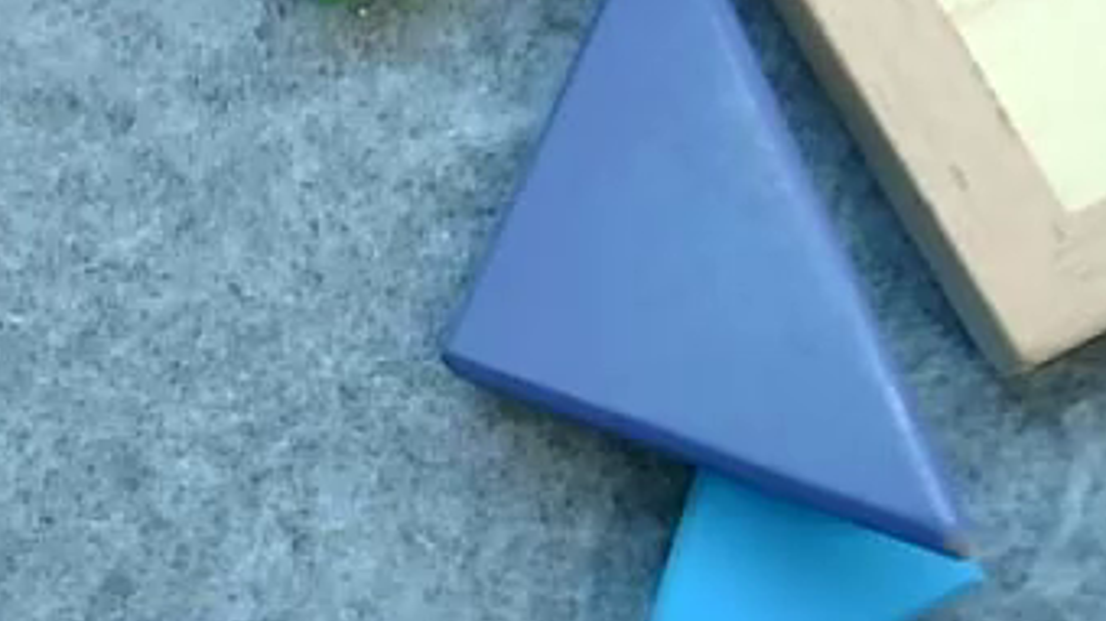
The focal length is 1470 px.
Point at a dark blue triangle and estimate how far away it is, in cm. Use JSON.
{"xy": [665, 297], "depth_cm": 12.1}
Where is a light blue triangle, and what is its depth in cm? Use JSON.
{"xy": [772, 583], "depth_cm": 12.1}
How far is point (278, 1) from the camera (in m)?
0.143
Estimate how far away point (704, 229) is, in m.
0.120
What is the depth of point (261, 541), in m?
0.139
